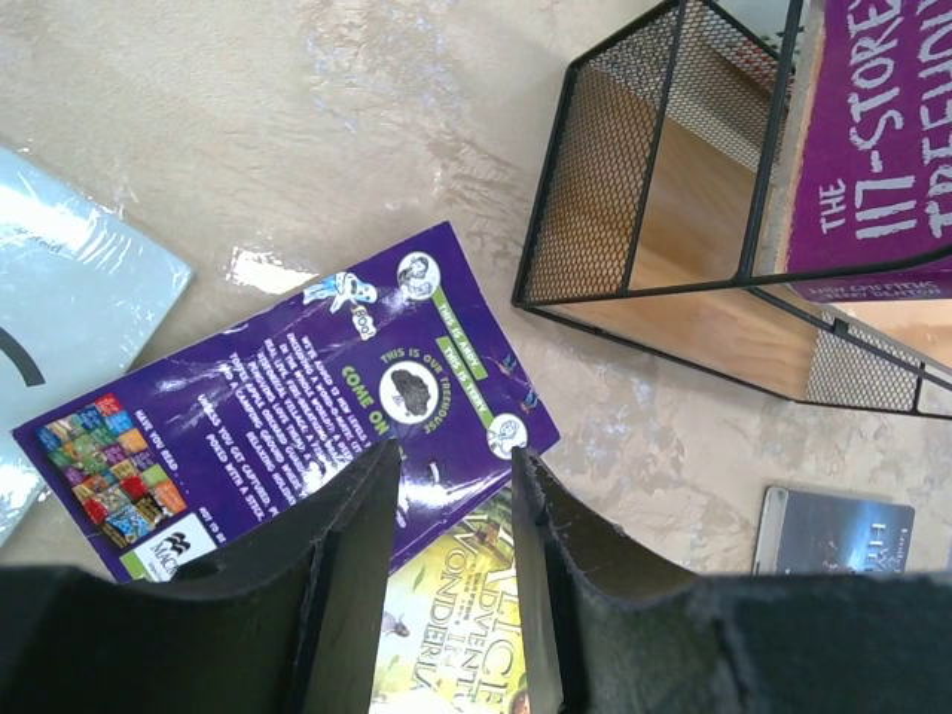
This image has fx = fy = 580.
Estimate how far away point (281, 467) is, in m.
0.237
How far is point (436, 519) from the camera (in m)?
0.270
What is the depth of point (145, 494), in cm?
21.3
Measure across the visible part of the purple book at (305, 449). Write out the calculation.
True span ≈ 19.4 cm
Endpoints: (97, 550), (513, 349)
Apparent span = √((513 - 97)² + (550 - 349)²) = 462 px
